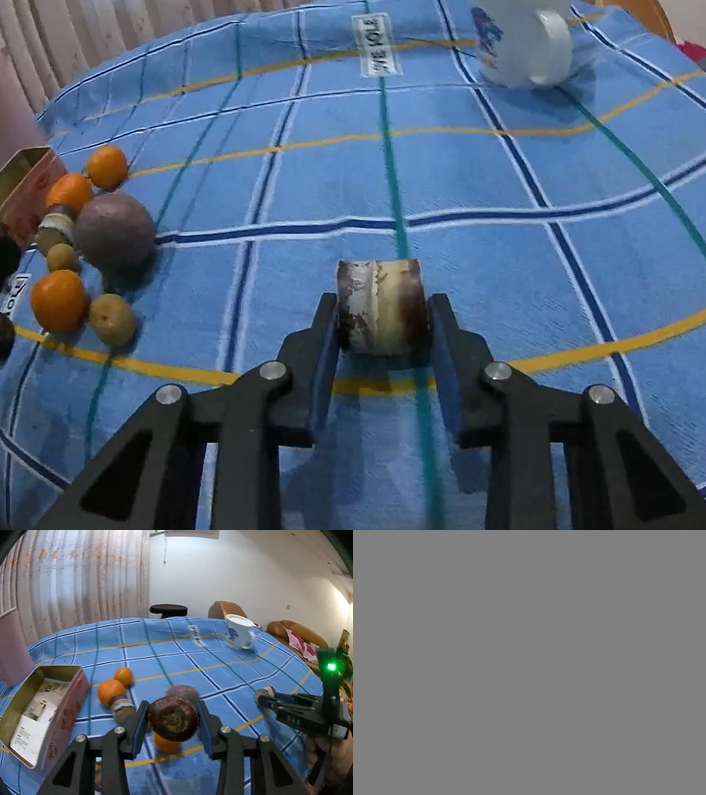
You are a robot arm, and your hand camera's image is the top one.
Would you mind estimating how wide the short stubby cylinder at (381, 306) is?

2.8cm

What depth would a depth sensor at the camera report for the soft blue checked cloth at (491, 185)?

18.6cm

